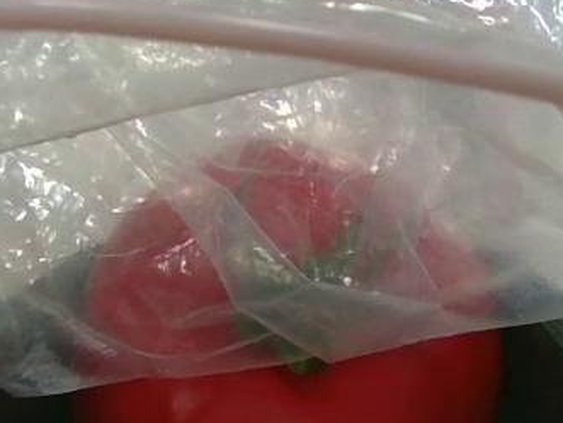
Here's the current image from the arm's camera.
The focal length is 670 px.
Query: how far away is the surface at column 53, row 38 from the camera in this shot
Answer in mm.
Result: 219 millimetres
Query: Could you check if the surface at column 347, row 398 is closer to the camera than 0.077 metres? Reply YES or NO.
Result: NO
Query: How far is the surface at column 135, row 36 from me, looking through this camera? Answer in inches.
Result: 8.4 inches
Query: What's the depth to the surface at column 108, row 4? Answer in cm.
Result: 21.6 centimetres
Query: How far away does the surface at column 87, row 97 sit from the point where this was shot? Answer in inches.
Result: 8.7 inches
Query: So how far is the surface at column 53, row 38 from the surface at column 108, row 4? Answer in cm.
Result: 2.1 centimetres
